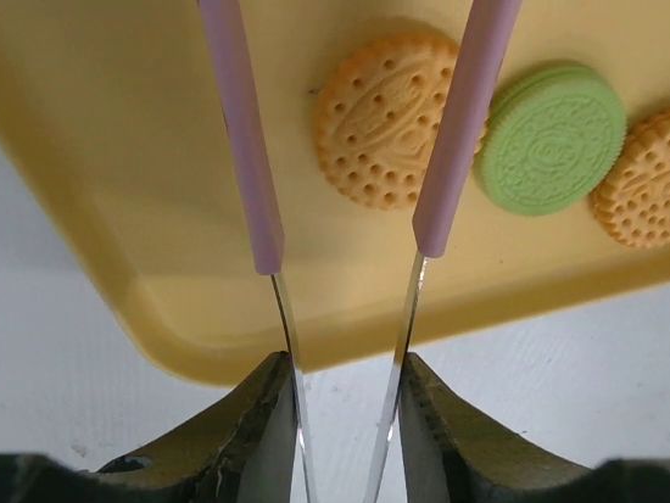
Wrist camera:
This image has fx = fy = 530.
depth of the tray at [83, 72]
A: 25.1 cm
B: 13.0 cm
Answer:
B
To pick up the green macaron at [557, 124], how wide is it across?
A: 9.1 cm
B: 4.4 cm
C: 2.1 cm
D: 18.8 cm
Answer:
B
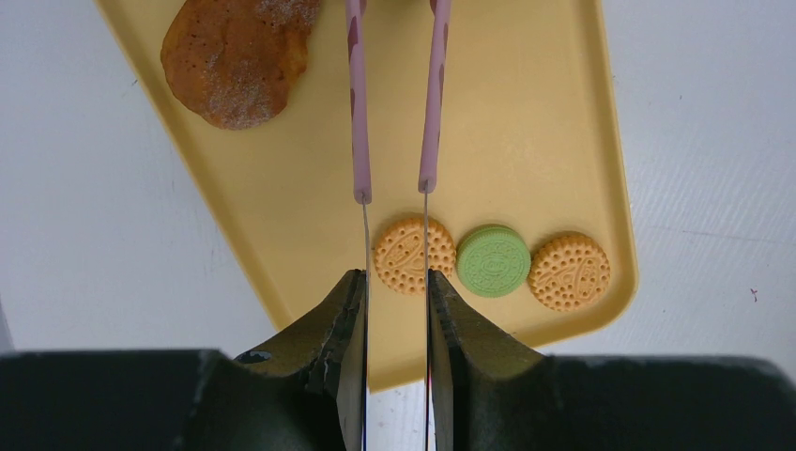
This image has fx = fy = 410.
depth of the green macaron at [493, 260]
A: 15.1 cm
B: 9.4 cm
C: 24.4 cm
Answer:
C
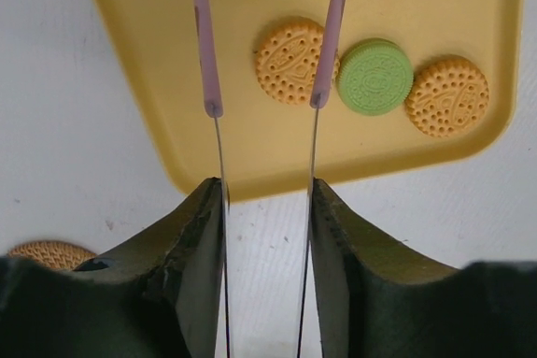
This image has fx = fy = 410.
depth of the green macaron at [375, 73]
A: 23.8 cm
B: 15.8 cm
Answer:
A
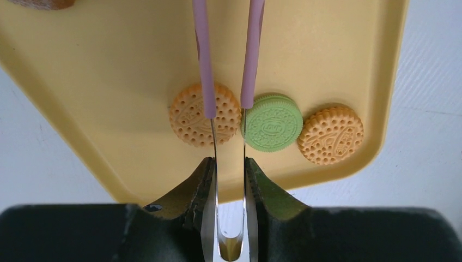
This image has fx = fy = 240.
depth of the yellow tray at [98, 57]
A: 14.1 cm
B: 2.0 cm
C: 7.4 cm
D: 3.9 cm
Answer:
A
